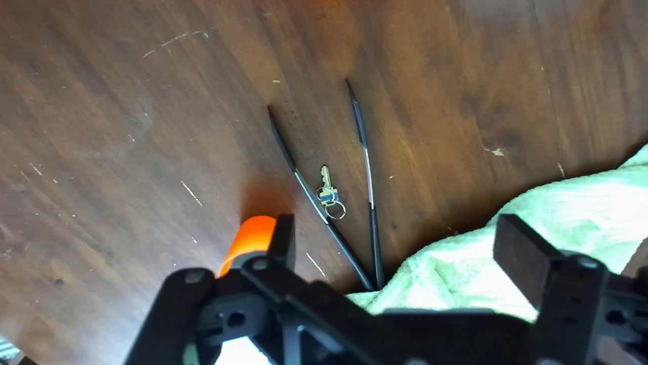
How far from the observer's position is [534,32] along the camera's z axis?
0.366 m

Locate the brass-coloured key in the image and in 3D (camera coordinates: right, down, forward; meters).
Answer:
(327,194), at (0.002, 0.012, 0.432)

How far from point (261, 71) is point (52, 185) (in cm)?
26.5

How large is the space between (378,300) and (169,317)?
40.3cm

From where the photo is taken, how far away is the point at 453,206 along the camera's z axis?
1.488 ft

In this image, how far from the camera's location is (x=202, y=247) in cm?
45.9

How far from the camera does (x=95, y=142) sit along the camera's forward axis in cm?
38.8

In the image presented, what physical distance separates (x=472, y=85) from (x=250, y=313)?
0.353 meters

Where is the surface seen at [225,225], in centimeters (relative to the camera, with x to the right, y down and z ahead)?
(-12.1, 4.9, 44.6)

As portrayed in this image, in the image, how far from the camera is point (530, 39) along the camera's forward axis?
1.210 ft

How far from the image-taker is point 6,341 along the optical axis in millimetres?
510

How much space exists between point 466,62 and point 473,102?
0.145ft

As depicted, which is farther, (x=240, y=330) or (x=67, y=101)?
(x=67, y=101)

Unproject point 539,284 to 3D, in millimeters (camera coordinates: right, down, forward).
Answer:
(74, 35, 128)

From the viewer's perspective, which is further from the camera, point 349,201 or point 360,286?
point 360,286

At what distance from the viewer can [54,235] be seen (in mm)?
436

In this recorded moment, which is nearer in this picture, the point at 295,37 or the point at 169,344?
the point at 169,344

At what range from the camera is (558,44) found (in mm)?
373
